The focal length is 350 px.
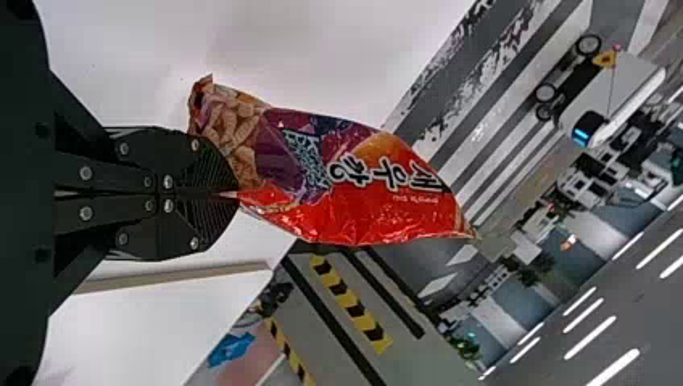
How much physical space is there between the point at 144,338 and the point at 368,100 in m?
0.466

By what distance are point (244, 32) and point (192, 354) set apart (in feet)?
1.874

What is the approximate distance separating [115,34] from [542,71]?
3.470m

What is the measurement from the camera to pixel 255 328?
8.692 ft

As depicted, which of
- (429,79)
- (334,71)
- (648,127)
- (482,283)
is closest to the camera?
(334,71)

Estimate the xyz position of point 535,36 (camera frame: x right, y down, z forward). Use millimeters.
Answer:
(1347, -1113, 2479)

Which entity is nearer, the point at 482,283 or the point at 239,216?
the point at 239,216

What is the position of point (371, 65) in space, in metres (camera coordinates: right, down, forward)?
(0.031, -0.164, 0.452)

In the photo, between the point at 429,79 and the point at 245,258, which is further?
the point at 429,79

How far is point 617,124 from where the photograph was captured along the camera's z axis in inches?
119.64

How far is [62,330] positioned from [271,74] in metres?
0.363

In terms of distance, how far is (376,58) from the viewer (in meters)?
0.449

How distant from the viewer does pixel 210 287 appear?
51.3cm

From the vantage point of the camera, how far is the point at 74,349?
1.370 ft

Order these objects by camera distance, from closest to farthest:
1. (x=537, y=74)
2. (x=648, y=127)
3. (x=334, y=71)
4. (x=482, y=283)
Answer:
(x=334, y=71)
(x=537, y=74)
(x=648, y=127)
(x=482, y=283)

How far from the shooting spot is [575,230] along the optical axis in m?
11.576

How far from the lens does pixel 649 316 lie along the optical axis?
17.668 feet

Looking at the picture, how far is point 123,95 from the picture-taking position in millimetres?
284

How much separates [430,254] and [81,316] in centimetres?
502.3

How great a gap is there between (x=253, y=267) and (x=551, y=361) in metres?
8.823

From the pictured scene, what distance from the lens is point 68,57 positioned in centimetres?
24.5

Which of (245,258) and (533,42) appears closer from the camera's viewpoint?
(245,258)

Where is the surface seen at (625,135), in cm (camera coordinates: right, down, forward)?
(578.3, -115.6, 719.0)
